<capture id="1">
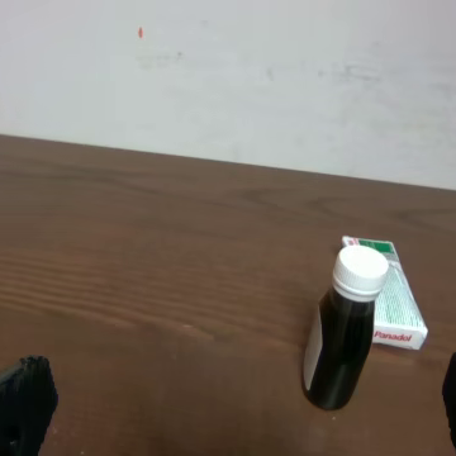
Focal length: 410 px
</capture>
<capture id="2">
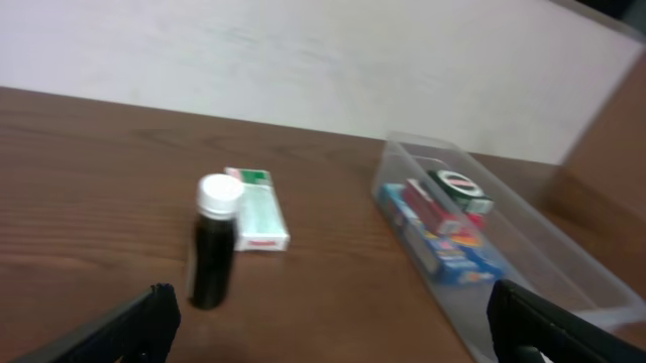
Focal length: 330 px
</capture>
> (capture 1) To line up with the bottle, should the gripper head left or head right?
right
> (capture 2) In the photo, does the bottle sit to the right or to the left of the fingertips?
left
